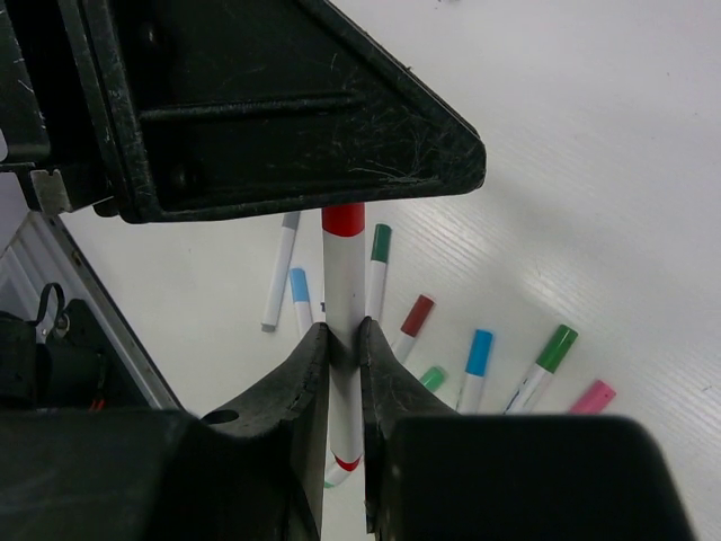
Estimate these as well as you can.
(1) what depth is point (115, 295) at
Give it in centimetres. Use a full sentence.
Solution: Seen from the camera, point (115, 295) lies at a depth of 48.2 centimetres.
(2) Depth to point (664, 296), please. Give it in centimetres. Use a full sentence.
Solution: The camera sees point (664, 296) at a depth of 26.2 centimetres.
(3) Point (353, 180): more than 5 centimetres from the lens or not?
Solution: Yep
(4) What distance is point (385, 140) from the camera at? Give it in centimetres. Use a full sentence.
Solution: From where the picture was taken, point (385, 140) is about 10.8 centimetres away.
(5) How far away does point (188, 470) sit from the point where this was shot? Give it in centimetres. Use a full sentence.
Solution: From where the picture was taken, point (188, 470) is about 3.7 centimetres away.
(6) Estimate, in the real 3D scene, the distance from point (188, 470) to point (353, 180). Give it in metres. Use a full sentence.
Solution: The straight-line distance between point (188, 470) and point (353, 180) is 0.085 metres.
